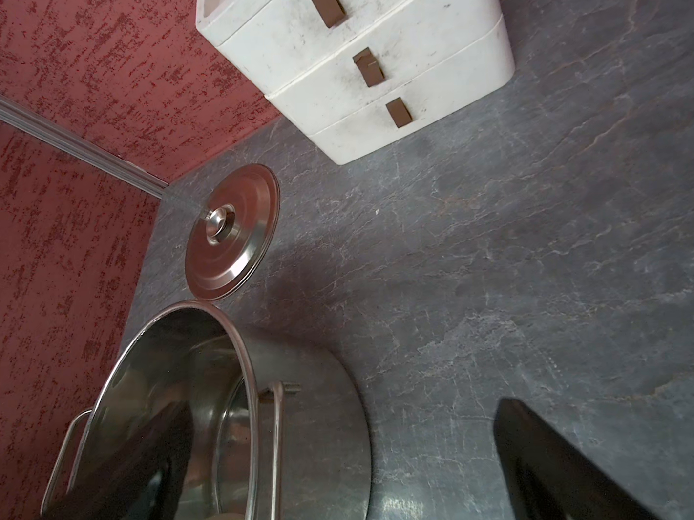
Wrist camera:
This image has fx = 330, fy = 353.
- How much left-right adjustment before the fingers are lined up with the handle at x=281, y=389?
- It's 4.3 cm left.
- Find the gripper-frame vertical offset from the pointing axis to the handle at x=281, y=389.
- Go 11.0 cm down.
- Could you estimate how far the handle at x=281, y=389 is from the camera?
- I'd say 23.5 cm.
